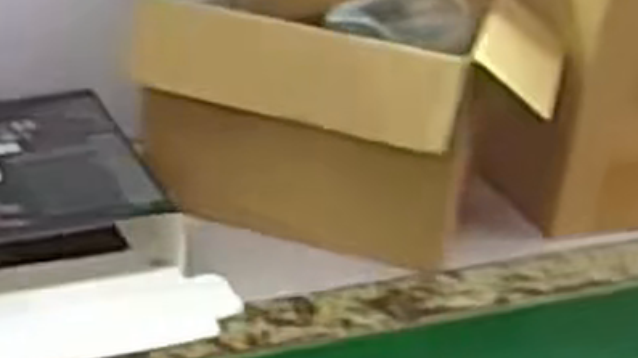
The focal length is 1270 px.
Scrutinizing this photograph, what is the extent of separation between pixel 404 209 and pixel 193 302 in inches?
6.11

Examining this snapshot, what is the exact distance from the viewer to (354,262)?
0.888 m

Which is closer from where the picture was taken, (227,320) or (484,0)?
(227,320)

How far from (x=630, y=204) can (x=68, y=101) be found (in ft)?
1.424

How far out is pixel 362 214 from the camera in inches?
33.95

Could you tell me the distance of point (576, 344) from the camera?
1040mm

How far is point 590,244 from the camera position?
967 mm

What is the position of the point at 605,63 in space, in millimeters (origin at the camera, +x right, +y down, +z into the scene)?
(200, -81, 892)

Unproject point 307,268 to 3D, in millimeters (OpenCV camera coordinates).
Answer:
(-8, 63, 880)

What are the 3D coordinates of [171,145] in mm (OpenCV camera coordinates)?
(-104, -24, 888)

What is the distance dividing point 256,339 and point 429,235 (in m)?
0.151

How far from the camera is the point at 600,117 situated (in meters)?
0.914

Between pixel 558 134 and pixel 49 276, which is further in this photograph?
pixel 558 134

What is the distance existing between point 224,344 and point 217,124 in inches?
6.08

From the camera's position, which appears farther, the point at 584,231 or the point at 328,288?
the point at 584,231

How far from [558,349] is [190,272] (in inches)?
13.80

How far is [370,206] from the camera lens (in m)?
0.856

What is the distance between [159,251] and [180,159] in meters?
0.066

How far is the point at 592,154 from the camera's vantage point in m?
0.926

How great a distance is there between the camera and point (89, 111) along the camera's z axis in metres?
0.937

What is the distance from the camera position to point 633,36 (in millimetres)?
882
